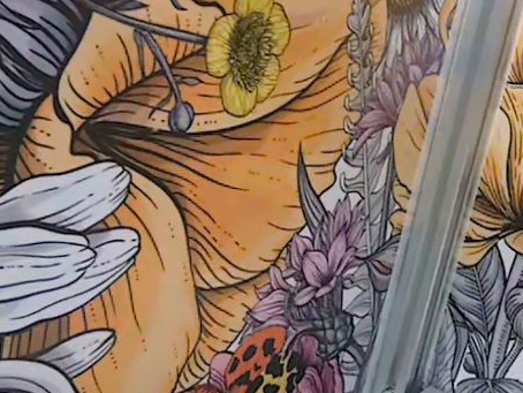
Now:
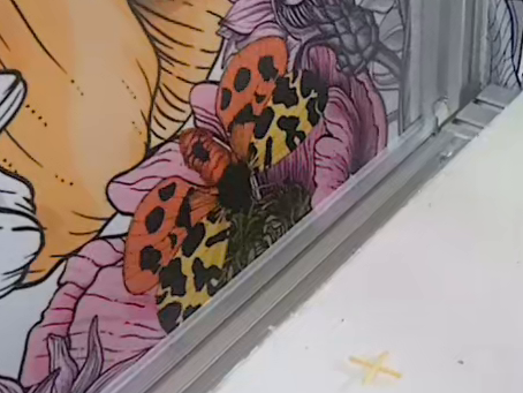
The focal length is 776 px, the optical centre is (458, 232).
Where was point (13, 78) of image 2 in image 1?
[109, 334]
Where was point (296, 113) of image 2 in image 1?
[279, 383]
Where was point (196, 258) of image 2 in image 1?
out of view
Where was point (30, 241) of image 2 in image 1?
out of view
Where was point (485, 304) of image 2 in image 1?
out of view
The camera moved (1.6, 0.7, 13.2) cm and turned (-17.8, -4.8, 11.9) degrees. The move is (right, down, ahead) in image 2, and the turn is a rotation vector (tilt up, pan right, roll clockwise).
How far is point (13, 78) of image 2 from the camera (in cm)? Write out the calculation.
In image 1: (109, 334)
Lens distortion: small, but non-square pixels can throw off triangulation
Estimated depth ≈ 27.2 cm
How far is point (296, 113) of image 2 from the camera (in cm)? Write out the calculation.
In image 1: (279, 383)
Lens distortion: small, but non-square pixels can throw off triangulation
Estimated depth ≈ 42.5 cm
